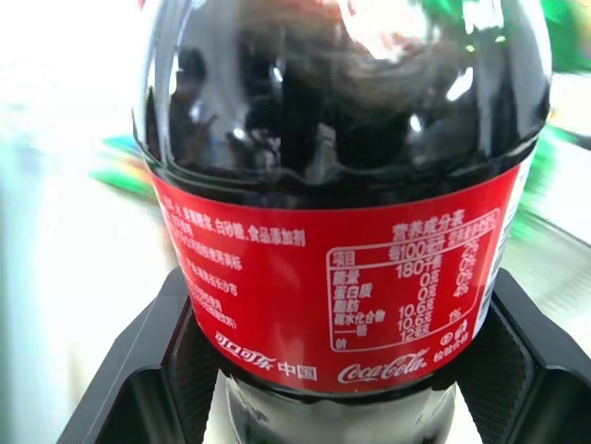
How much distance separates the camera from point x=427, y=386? 6.3 centimetres
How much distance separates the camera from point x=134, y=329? 6.4 centimetres
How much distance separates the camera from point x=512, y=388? 6.1 centimetres
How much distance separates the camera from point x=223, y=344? 6.1 centimetres
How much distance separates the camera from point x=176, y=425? 6.3 centimetres
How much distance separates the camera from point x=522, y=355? 5.9 centimetres
